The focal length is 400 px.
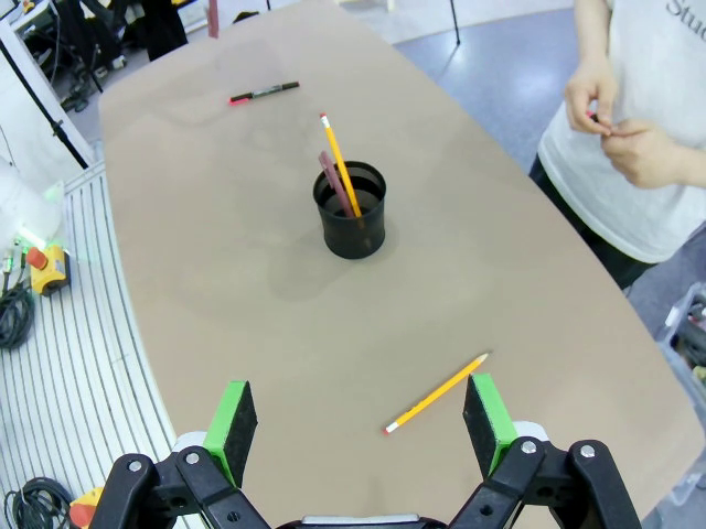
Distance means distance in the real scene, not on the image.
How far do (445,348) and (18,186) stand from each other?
33.94 inches

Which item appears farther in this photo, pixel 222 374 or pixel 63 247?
pixel 63 247

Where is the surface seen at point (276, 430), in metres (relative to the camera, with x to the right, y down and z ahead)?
(-0.088, 0.178, 0.432)

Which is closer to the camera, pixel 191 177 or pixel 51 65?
pixel 191 177

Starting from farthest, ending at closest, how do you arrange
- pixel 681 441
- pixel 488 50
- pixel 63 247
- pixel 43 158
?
pixel 488 50
pixel 43 158
pixel 63 247
pixel 681 441

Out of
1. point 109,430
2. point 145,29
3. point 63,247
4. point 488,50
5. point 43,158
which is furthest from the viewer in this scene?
point 488,50

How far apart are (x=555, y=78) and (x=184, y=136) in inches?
89.97

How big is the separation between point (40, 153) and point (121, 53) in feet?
4.15

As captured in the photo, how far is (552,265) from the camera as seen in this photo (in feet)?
1.63

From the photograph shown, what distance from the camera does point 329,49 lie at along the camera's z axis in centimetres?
72.3

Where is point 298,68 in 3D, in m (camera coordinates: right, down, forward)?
(-0.105, -0.398, 0.698)

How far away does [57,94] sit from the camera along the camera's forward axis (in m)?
2.32

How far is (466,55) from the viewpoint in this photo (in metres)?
2.14

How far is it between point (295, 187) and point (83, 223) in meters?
0.55

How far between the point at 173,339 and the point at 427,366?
324mm

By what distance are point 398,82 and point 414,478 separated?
0.63 meters

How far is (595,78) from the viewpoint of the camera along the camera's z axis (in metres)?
0.42

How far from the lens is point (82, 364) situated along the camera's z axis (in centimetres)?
61.4

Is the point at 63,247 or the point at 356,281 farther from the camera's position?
the point at 63,247

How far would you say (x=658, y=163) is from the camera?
0.38 meters

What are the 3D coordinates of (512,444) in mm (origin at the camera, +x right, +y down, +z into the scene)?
(42, 44, 93)

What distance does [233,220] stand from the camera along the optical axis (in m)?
0.56

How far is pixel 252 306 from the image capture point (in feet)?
1.64
